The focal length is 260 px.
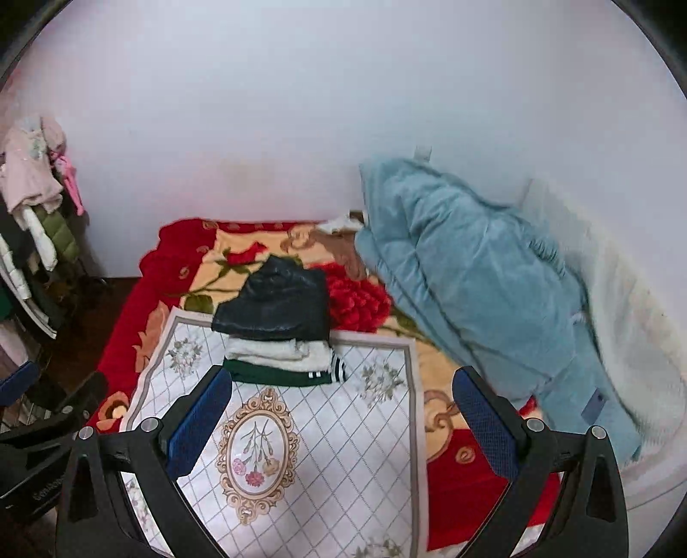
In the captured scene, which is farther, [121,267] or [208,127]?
[121,267]

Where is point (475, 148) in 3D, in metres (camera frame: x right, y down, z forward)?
(0.664, -0.715, 1.057)

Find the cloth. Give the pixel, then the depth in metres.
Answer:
(322, 450), 0.598 metres

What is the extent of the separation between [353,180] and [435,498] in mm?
1290

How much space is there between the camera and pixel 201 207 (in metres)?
1.179

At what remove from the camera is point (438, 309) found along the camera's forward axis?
32.55 inches

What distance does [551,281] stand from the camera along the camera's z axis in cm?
68.8

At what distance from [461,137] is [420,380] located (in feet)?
3.627

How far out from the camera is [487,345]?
0.649m

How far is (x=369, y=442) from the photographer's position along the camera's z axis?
2.048 ft

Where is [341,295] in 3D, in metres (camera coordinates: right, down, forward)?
(-0.005, 0.018, 1.013)

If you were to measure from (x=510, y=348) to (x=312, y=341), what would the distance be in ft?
1.809

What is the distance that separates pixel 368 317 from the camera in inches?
37.29

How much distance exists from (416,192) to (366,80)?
537mm

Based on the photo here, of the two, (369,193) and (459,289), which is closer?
(459,289)

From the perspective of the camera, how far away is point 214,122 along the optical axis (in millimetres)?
867

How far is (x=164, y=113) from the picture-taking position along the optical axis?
76.7cm

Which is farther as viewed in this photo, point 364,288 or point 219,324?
point 364,288

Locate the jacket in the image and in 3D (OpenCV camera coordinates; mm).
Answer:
(275, 307), at (-183, 44, 687)
